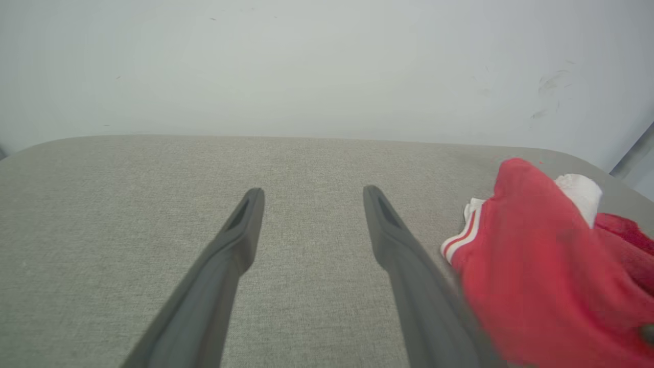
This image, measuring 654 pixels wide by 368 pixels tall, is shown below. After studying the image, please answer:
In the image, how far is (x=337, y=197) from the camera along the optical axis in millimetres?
309

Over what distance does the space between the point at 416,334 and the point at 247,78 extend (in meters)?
0.580

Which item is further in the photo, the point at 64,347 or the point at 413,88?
the point at 413,88

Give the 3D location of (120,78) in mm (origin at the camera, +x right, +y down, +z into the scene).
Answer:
(-429, -207, 510)

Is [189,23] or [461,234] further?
[189,23]

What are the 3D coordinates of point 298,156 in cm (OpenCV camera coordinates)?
(-4.2, -3.2, 39.1)

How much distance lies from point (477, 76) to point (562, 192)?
1.734 ft

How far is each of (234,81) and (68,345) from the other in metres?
0.503

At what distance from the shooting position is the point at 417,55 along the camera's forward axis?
56.4 cm

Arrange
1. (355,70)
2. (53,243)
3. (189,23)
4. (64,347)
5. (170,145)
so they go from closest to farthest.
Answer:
(64,347) → (53,243) → (170,145) → (189,23) → (355,70)

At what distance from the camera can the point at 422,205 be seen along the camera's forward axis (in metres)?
0.312

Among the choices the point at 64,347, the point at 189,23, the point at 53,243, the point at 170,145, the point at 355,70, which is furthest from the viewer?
the point at 355,70

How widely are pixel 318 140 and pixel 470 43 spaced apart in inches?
17.21

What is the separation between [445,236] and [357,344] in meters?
0.152

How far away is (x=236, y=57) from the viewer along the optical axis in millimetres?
519

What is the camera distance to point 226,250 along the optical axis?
0.239ft

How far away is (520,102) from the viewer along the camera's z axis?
2.197ft

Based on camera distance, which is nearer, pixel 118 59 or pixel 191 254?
pixel 191 254

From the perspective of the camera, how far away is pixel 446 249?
25.1 centimetres

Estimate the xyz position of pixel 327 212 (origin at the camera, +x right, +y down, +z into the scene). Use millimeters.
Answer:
(2, 41, 286)

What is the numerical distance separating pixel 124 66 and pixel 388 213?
0.643 metres

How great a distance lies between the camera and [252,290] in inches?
8.18

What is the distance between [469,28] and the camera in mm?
545
